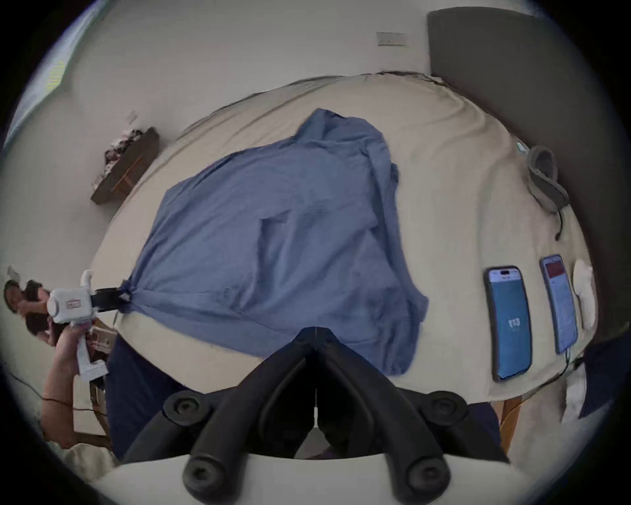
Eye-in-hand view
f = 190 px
**Can you estimate how far the spot at column 449, row 276 is from the spot at column 228, row 115?
A) 1214 millimetres B) 679 millimetres C) 379 millimetres**
A) 1214 millimetres

**depth from camera for the spot at column 342, row 386
A) 63 millimetres B) 30 millimetres**
A) 63 millimetres

**Range to the spot at column 212, row 365?
A) 210 millimetres B) 364 millimetres**
A) 210 millimetres

**Estimate depth: the spot at column 315, row 88.
A) 378 millimetres B) 713 millimetres**
B) 713 millimetres

**Using depth, how far is the spot at column 315, row 88 from the spot at column 212, row 365?
A) 1132 millimetres B) 549 millimetres**
A) 1132 millimetres

**How much more distant than the spot at column 449, row 276 is the spot at column 443, row 123?
A) 80 millimetres B) 163 millimetres**
B) 163 millimetres

